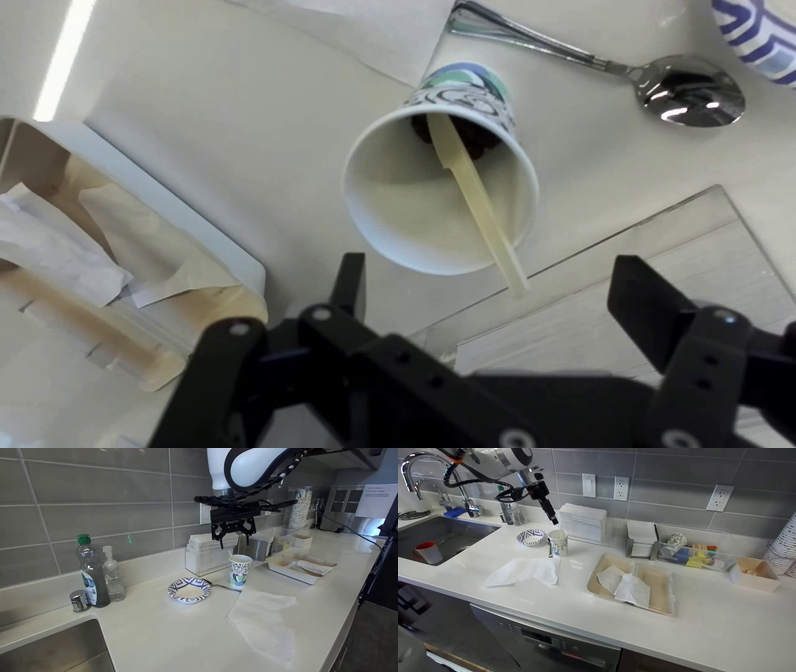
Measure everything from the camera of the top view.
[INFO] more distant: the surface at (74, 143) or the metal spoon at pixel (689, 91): surface at (74, 143)
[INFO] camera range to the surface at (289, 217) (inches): 14.8
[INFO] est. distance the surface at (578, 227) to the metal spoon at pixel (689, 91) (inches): 4.4
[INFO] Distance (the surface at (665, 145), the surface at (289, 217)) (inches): 10.8
